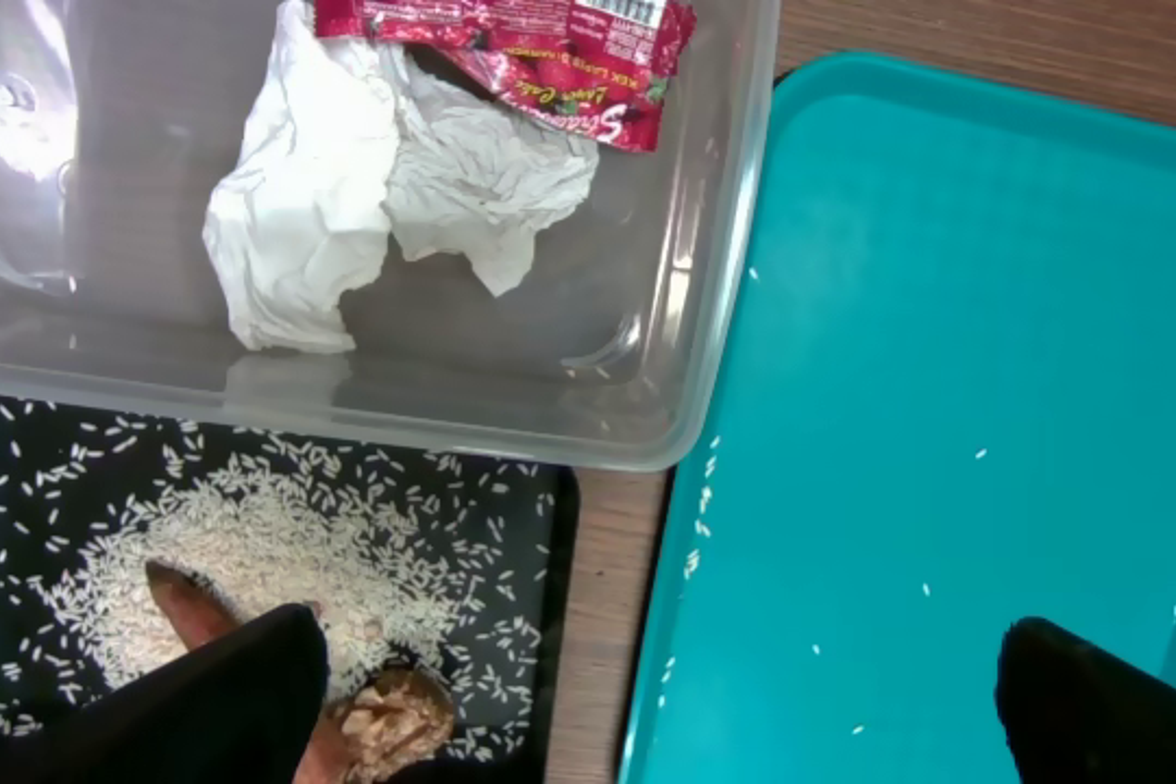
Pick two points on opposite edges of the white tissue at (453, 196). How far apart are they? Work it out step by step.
Physical size ≈ 6.6 cm
Edges: (426, 255), (495, 105)
Size in the image = √((495 − 426)² + (255 − 105)²) = 165 px
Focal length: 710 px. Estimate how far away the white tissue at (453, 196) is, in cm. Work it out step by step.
Distance from the camera = focal length × physical size ÷ size in the image = 710 × 6.6 ÷ 165 = 28.4 cm
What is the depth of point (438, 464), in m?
0.325
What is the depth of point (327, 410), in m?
0.220
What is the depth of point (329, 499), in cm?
32.1
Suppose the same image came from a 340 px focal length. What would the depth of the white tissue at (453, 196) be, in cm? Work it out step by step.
Distance from the camera = focal length × physical size ÷ size in the image = 340 × 6.6 ÷ 165 = 13.6 cm
